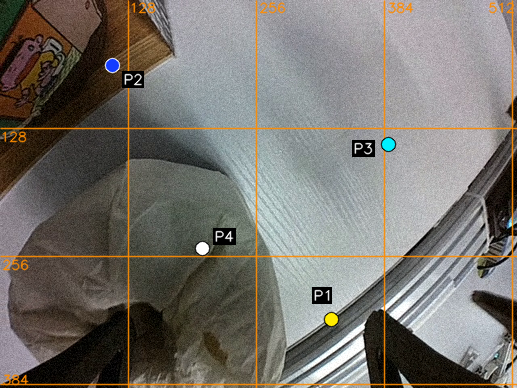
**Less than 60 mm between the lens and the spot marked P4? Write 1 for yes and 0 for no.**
0

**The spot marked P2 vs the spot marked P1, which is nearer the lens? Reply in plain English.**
Between the spot marked P2 and the spot marked P1, the lens is nearest to the spot marked P2.

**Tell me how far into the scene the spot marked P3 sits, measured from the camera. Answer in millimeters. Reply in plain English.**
Looking through the camera, the spot marked P3 is about 217 mm away.

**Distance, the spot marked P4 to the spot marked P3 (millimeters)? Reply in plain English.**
The straight-line distance between the spot marked P4 and the spot marked P3 is 198 mm.

